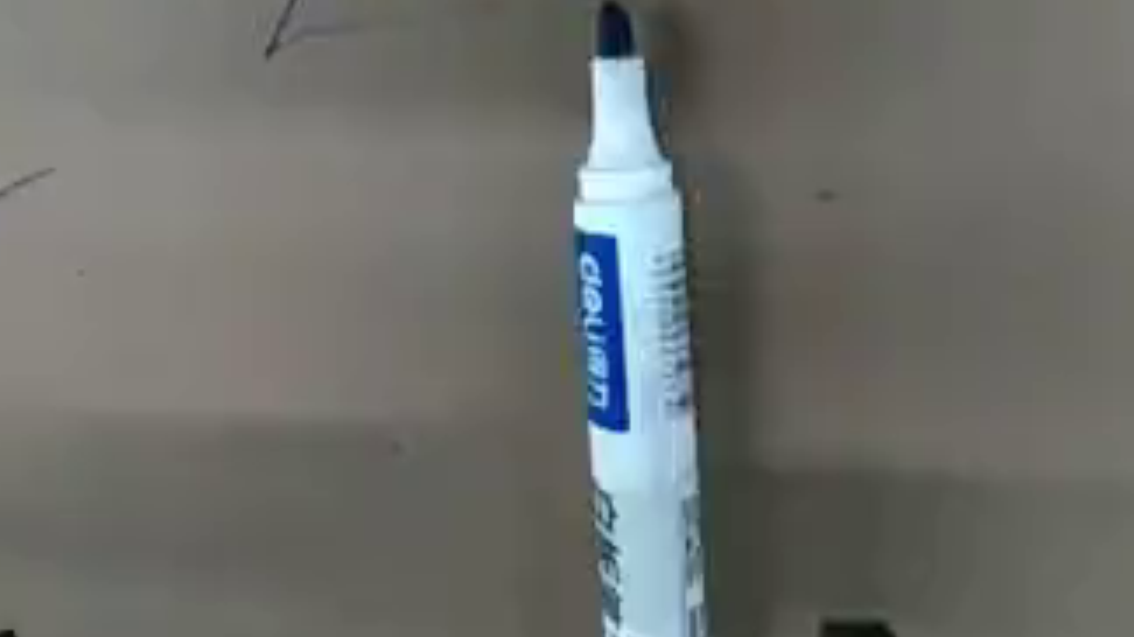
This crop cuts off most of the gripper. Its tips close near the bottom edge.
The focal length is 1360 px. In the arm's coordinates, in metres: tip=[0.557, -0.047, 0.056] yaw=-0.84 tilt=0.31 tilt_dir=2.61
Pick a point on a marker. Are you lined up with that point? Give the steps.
Marker: pixel (645, 540)
Spot straight below the gripper: (553, 452)
Error right in the image ≈ 0.018 m
Error up in the image ≈ 0.001 m
Image right, in the arm's axes = (cos(yaw), sin(yaw)) = (cos(-0.84), sin(-0.84)) = (0.667, -0.745)
Image up, in the arm's axes = (-sin(yaw), cos(yaw)) = (0.745, 0.667)
Move = error right × image right + error up × image up = 0.018 × (0.667, -0.745) + 0.001 × (0.745, 0.667) = (0.013, -0.013) m
Goal = tip + move = (0.557, -0.047) + (0.013, -0.013) = (0.570, -0.060) m
Length of the move = √(0.013² + (-0.013)²) = 0.018 m
Lined up (within 0.02 m)? 0.018 < 0.02, so yes
